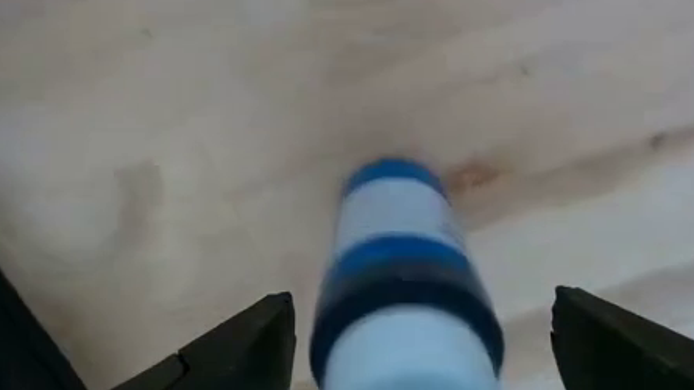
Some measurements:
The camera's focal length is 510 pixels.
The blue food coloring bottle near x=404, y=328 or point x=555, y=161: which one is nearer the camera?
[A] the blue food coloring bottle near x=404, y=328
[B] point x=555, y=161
[A]

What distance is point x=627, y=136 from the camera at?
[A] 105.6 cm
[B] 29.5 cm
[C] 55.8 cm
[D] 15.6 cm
[D]

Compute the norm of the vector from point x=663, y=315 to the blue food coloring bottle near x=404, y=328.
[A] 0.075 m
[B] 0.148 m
[B]

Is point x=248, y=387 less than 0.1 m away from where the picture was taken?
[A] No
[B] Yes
[B]

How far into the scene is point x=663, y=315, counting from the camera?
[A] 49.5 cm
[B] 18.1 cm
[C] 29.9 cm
[B]

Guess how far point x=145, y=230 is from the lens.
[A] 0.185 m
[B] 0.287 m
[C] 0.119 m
[A]

